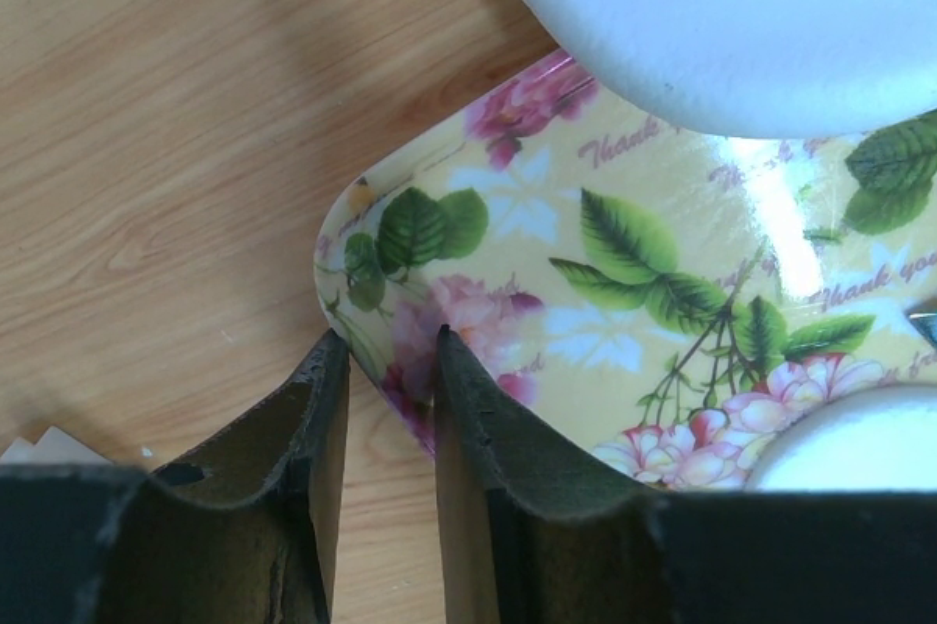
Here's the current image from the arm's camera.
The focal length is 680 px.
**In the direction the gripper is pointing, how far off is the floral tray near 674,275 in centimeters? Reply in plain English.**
0.6 centimeters from the fingertips.

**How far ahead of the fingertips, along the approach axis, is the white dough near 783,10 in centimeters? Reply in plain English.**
0.6 centimeters along the approach axis.

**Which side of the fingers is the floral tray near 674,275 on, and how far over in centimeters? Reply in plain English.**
Roughly 5.8 centimeters to the right for the floral tray near 674,275.

